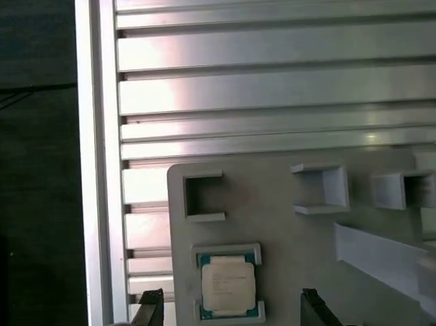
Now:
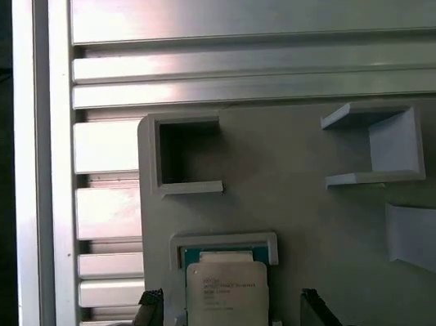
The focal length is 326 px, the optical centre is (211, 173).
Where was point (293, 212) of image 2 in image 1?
[271, 229]
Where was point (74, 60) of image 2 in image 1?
[122, 126]
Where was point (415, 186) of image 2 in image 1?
[353, 211]
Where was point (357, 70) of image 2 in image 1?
[316, 131]
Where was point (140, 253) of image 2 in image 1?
[169, 258]
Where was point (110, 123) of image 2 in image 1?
[147, 170]
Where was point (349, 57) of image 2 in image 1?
[310, 122]
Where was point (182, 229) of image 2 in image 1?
[197, 242]
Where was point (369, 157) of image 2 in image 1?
[322, 191]
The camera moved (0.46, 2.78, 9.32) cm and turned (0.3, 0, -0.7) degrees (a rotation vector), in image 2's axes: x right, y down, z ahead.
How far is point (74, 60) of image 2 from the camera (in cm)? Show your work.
In image 1: (122, 126)
Lens distortion: small
With the camera's turn undone = (122, 126) rotated by (-0.3, 0, 0.7) degrees = (123, 127)
Shift in y = 127 - 60 = 67 px
Pixels from centre = 127 - 173 = -46 px
Depth = (focal length × move down - pixels from centre × move ahead) / shift = (326 × 2.78 - (-46) × 9.32) / 67 = (906.28 - (-428.72)) / 67 = 1335 / 67 = 19.9 cm
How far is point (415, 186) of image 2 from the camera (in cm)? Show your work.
In image 1: (353, 211)
Lens distortion: small
With the camera's turn undone = (353, 211) rotated by (-0.3, 0, 0.7) degrees = (353, 214)
Shift in x = 353 - 415 = -62 px
Pixels from centre = 353 - 211 = 142 px
Depth = (focal length × move right - pixels from centre × move ahead) / shift = (326 × 0.46 - 142 × 9.32) / (-62) = (149.96 - 1323.44) / (-62) = -1173.48 / (-62) = 18.9 cm
